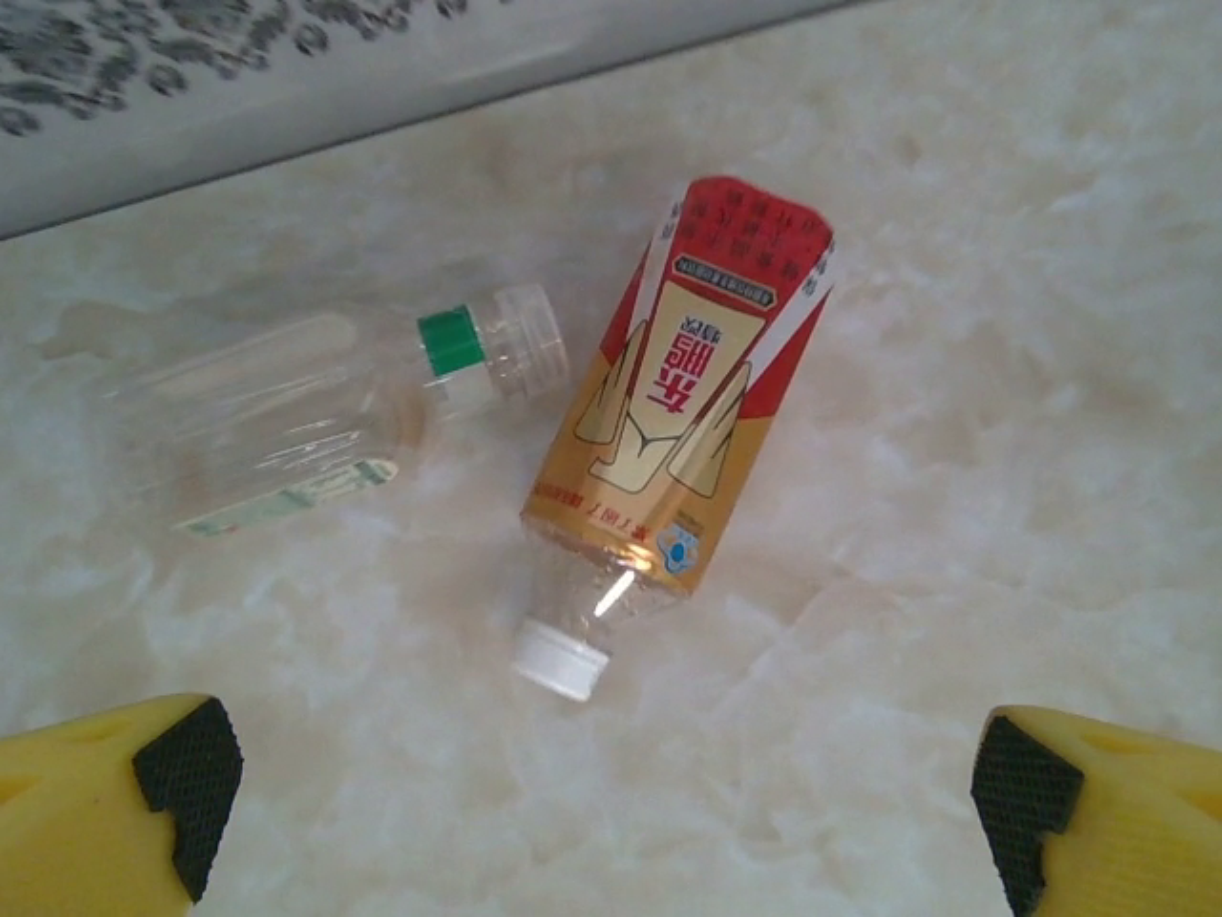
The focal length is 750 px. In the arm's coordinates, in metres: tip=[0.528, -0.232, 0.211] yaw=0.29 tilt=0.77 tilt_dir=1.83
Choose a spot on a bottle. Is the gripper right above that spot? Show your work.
Bottle: at (642, 476)
Spot straight below the gripper: (586, 720)
Error right in the image ≈ 0.015 m
Error up in the image ≈ 0.073 m
Image right, in the arm's axes = (cos(yaw), sin(yaw)) = (cos(0.29), sin(0.29)) = (0.958, 0.286)
Image up, in the arm's axes = (-sin(yaw), cos(yaw)) = (-0.286, 0.958)
Move = error right × image right + error up × image up = 0.015 × (0.958, 0.286) + 0.073 × (-0.286, 0.958) = (-0.007, 0.074) m
New position = tip + move = (0.528, -0.232) + (-0.007, 0.074) = (0.521, -0.158) m
Length of the move = √((-0.007)² + 0.074²) = 0.074 m
Lined up (within 0.02 m)? 0.074 ≥ 0.02, so no
